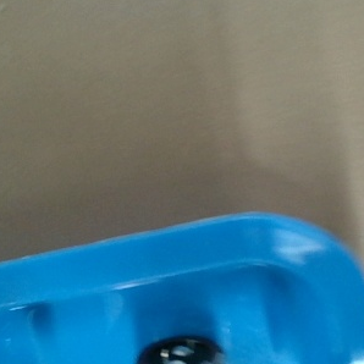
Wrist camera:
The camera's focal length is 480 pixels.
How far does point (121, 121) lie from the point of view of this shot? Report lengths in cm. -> 16.2cm
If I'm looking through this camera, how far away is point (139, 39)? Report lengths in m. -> 0.157m
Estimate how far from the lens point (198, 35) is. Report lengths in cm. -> 15.5cm
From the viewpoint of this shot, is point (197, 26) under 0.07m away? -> No
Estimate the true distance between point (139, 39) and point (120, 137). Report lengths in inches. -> 1.3in
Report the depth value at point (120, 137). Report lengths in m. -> 0.163m
